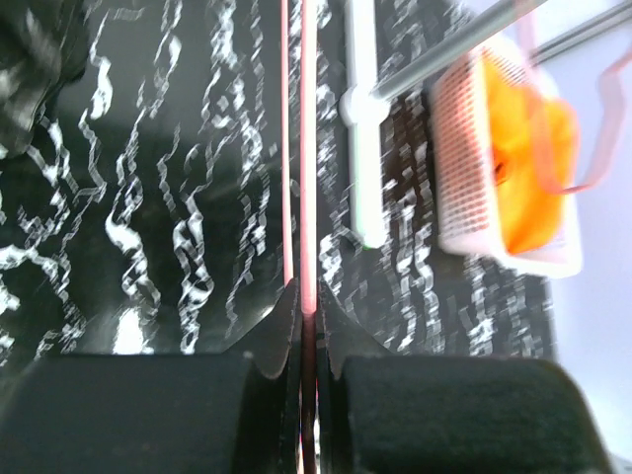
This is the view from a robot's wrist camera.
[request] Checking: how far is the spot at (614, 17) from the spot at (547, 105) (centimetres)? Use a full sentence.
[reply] In the real scene, the spot at (614, 17) and the spot at (547, 105) are separated by 32.3 cm, point to point.
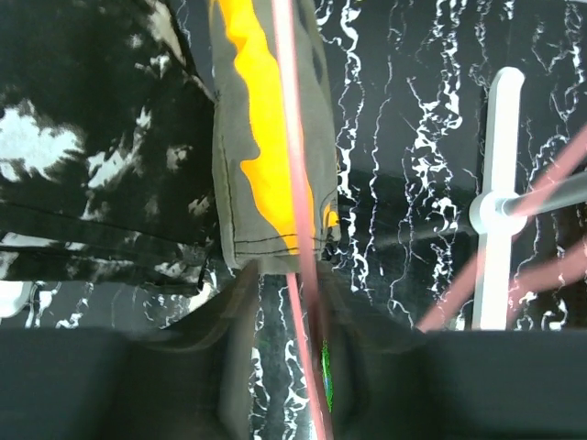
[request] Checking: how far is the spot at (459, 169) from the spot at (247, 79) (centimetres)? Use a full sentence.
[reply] In the real scene, the spot at (459, 169) and the spot at (247, 79) are separated by 35.4 cm, point to point.
